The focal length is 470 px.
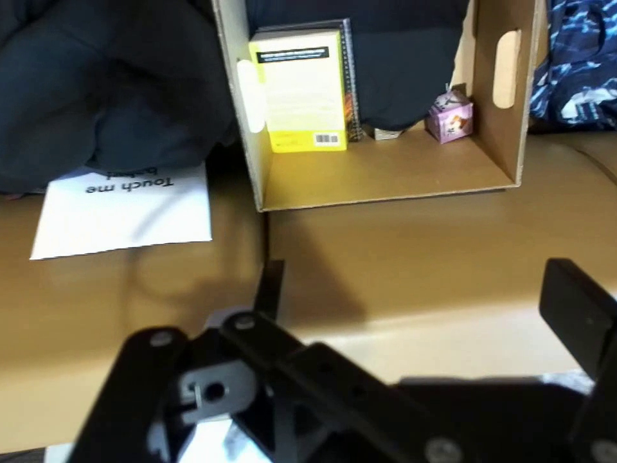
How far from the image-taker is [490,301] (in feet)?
2.016

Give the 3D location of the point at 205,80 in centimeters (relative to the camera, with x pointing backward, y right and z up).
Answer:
(-70.1, -15.0, 22.3)

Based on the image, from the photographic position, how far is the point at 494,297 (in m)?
0.614

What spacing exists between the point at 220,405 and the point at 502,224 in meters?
0.665

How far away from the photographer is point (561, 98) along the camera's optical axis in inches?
35.32

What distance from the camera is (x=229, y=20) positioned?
0.607 m

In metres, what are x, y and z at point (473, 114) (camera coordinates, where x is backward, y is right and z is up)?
(-0.819, 0.292, 0.207)

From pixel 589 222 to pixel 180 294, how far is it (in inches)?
23.75

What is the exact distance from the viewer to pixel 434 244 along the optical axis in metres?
0.676

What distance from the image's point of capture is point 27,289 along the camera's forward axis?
2.108 feet

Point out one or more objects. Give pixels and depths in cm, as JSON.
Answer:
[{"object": "box", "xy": [391, 173], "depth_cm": 76.0}, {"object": "yellow book", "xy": [301, 90], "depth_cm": 78.6}, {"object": "large black garment", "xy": [96, 96], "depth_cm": 67.0}]

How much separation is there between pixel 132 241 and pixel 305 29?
419 millimetres

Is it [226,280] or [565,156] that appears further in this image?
[565,156]

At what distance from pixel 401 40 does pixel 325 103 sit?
0.158 metres

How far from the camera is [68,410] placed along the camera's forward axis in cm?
60.7

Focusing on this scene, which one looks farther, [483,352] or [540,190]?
[540,190]

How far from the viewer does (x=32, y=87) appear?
26.16 inches

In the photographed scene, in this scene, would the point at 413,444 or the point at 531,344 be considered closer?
the point at 413,444
